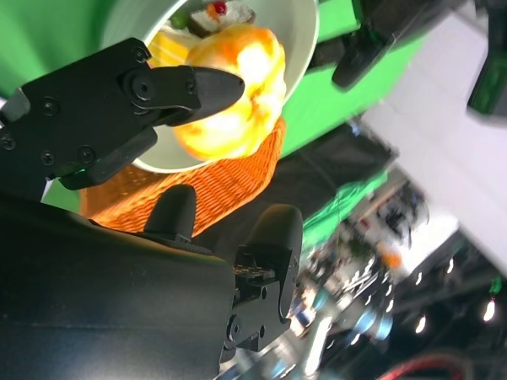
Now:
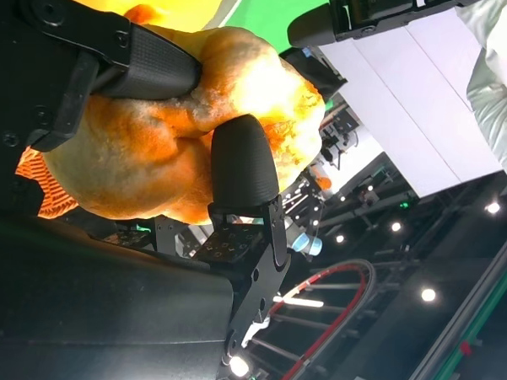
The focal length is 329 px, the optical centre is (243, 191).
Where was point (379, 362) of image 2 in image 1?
out of view
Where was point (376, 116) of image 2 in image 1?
[442, 190]
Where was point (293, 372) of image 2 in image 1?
out of view
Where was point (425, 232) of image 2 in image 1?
out of view
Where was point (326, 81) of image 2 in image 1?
[376, 156]
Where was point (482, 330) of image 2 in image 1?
out of view
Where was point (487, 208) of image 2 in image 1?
out of view
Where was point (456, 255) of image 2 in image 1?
out of view
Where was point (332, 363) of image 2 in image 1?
out of view
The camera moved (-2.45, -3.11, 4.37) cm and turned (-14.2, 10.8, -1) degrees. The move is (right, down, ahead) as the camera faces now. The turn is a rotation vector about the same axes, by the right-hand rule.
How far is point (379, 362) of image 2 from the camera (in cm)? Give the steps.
In image 1: out of view, so can't triangulate
Depth by eye ≈ 342.8 cm
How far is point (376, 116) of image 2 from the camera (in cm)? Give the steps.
In image 1: (442, 190)
Lens distortion: small
Without the rotation = (442, 190) rotated by (14.2, -10.8, 1) degrees = (370, 113)
Disparity in x = 370 − 376 = -6 px, too small to triangulate
Depth by eye ≈ 272.9 cm
